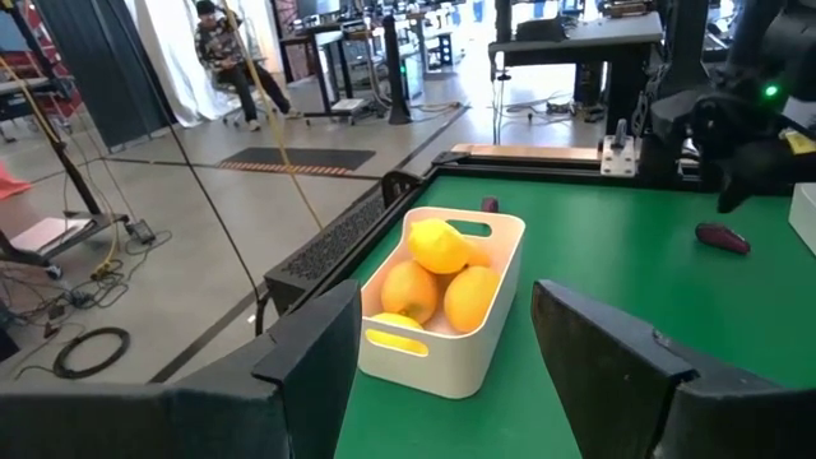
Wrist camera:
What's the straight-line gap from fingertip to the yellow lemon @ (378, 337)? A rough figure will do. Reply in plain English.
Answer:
Looks like 10 inches.
